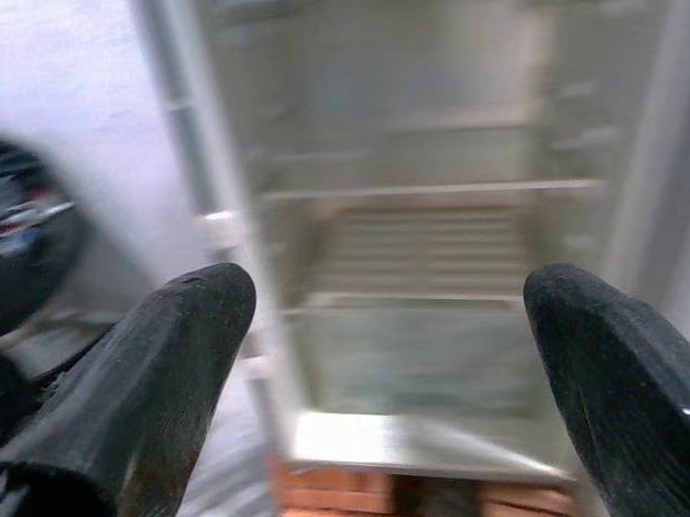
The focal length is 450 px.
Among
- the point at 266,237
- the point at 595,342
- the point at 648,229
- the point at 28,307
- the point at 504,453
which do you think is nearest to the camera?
the point at 595,342

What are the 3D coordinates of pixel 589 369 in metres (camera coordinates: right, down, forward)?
(0.040, 0.018, 0.074)

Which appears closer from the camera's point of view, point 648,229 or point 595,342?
point 595,342

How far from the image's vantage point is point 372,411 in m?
0.718

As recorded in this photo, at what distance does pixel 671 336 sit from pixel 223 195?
1.378 ft

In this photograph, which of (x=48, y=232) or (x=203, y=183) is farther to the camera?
(x=48, y=232)

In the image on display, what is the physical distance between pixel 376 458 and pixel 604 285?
636mm

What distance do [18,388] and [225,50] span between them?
763 mm

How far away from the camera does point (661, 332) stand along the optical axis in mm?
66

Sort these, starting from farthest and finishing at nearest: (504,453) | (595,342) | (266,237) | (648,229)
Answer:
(504,453) > (266,237) > (648,229) > (595,342)

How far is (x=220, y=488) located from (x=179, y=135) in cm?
73.8

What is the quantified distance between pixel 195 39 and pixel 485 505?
2.350 feet

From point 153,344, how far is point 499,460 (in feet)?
2.158

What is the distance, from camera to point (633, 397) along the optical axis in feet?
0.210

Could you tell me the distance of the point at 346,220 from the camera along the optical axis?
796 millimetres

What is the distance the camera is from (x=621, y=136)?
1.163ft

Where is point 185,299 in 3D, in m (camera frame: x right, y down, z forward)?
(-0.027, 0.007, 0.076)

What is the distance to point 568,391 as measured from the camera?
0.082 meters

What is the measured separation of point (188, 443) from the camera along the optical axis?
0.235 ft

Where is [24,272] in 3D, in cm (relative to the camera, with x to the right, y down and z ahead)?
(-56.6, 2.4, 79.8)

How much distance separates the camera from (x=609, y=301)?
0.244 ft

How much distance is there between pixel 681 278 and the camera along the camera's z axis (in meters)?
0.404

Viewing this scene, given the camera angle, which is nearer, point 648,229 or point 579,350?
point 579,350
